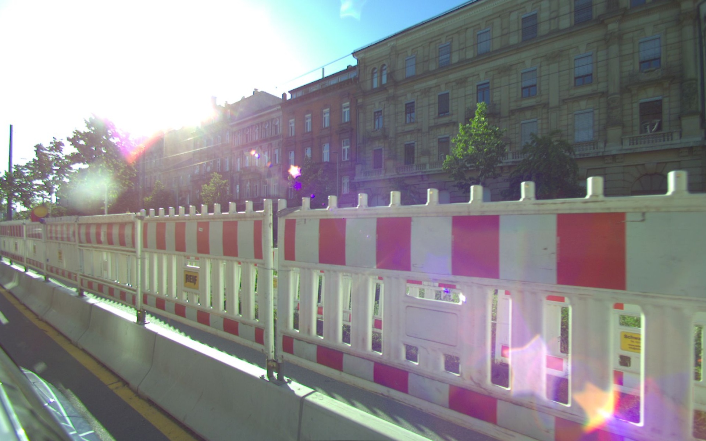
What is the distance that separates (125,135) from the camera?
43.4ft

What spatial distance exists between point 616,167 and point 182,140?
70644 mm

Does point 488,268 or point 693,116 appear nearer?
point 488,268

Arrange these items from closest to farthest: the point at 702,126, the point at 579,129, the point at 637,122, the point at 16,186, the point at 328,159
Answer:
1. the point at 702,126
2. the point at 637,122
3. the point at 579,129
4. the point at 16,186
5. the point at 328,159

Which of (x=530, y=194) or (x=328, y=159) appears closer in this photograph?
(x=530, y=194)

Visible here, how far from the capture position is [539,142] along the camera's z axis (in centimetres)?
2170

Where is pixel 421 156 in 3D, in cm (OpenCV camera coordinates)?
(642, -534, 3197)

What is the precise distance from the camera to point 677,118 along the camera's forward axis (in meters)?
21.1

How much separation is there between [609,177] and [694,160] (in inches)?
153

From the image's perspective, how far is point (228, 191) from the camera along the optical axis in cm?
2785

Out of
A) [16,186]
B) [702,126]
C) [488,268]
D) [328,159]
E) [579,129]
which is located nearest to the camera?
[488,268]

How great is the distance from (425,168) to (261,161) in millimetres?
24959

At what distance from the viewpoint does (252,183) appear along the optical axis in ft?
156

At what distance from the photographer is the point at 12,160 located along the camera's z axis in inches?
1196

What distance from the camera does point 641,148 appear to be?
2145cm

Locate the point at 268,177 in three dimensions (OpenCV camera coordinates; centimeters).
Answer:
(-1013, -523, 4695)

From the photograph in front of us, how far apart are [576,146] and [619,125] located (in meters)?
2.53

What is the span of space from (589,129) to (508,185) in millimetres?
5987

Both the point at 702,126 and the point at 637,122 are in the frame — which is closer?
the point at 702,126

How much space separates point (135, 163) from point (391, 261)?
1338 cm

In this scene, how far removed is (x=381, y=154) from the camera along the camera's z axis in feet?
116

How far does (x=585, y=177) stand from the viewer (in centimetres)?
2385

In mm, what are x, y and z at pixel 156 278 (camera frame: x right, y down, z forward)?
(-4422, 1329, 8497)
